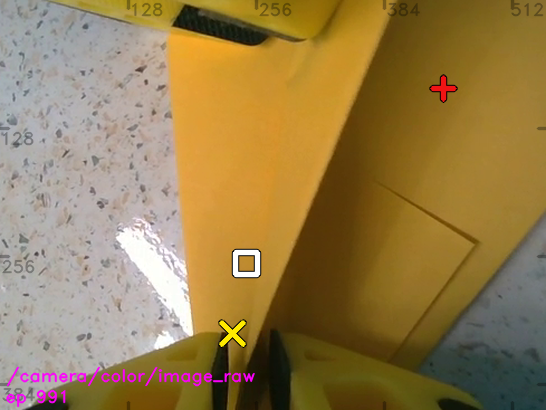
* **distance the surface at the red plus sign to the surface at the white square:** 5.6 cm
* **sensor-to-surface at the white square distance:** 10.0 cm
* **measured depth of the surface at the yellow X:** 10.0 cm
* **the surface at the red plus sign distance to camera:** 8.9 cm
